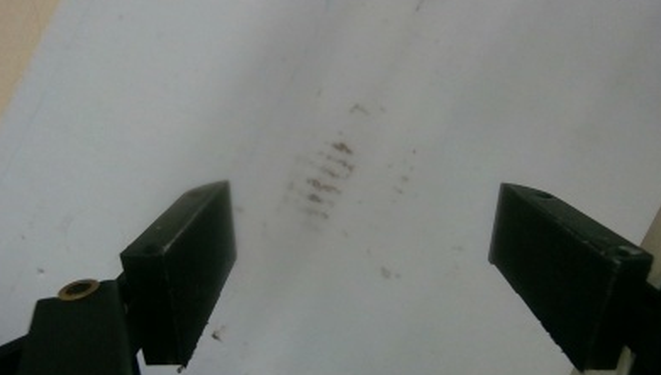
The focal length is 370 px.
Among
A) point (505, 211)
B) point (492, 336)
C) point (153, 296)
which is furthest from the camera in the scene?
point (492, 336)

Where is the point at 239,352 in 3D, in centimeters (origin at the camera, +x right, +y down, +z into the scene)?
(-7.2, 13.0, 28.9)

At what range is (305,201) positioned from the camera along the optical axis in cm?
29.0

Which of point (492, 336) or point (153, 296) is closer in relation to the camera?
point (153, 296)

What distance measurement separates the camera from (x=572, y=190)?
28.3 centimetres

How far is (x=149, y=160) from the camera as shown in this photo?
29.6 cm

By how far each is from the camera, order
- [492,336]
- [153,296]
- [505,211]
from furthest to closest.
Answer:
1. [492,336]
2. [505,211]
3. [153,296]

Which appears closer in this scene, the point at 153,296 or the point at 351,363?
the point at 153,296

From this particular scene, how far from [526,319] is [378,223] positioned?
13.5 centimetres

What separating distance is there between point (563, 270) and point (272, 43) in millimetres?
274

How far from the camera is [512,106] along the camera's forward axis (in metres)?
0.287

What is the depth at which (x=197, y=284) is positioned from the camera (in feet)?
0.266

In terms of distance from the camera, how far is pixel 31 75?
0.302 metres

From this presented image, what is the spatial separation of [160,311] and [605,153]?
328 millimetres

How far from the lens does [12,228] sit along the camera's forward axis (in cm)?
29.9

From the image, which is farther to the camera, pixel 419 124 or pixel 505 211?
pixel 419 124

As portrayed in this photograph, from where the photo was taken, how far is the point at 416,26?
0.292 m

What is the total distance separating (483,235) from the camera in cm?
28.5

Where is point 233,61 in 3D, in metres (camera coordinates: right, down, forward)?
(-0.079, -0.101, 0.296)

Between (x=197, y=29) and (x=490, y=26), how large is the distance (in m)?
0.234

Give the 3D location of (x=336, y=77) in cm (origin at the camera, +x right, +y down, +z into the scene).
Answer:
(0.5, -8.7, 29.3)

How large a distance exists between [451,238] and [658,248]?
155 millimetres

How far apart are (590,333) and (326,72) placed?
25.9 centimetres
